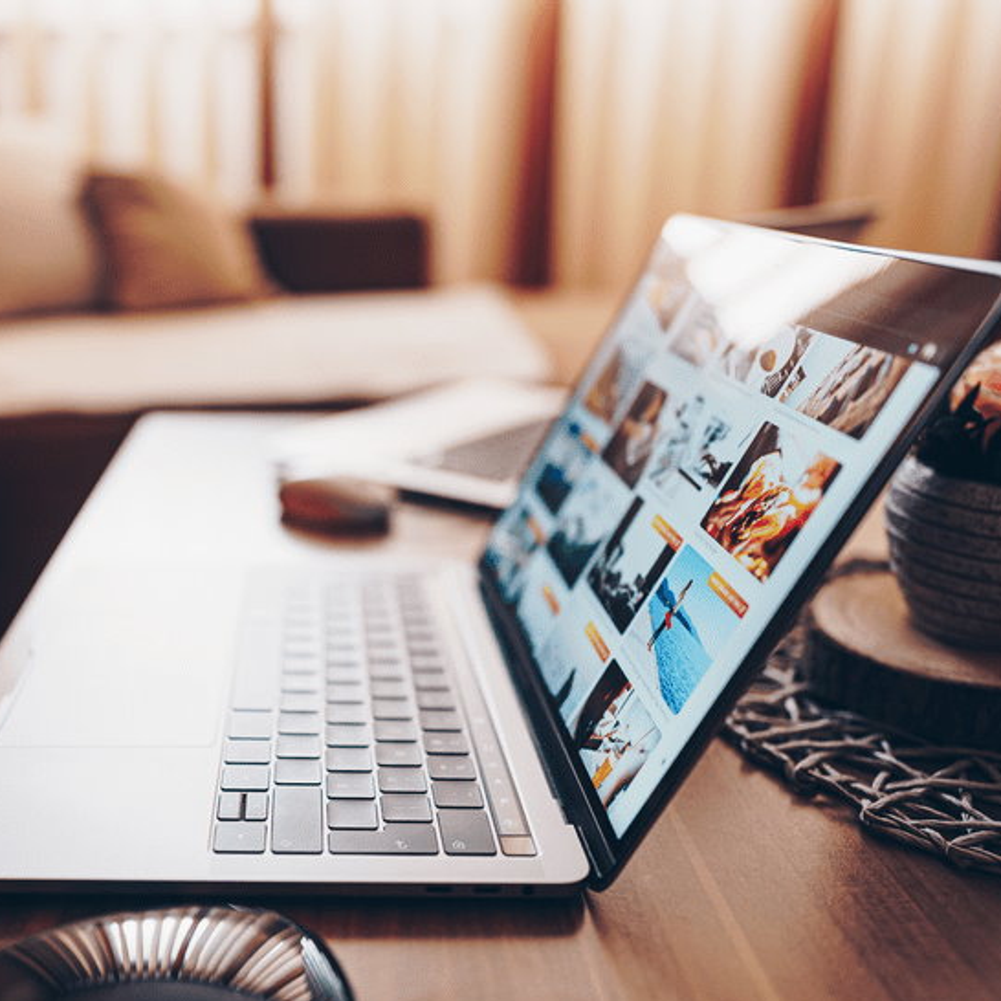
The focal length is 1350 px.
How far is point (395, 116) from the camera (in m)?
2.456
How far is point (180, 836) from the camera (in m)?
0.432
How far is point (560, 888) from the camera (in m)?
0.412
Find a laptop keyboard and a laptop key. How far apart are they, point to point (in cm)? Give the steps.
Laptop keyboard: at (358, 732), depth ≈ 49.4 cm
Laptop key: at (385, 840), depth ≈ 42.9 cm
Gap across the image ≈ 2.7 cm
Depth gap = 49.4 − 42.9 = 6.5 cm
Distance = √(gap across the image² + depth gap²) = √(2.7² + 6.5²) = 7.0 cm
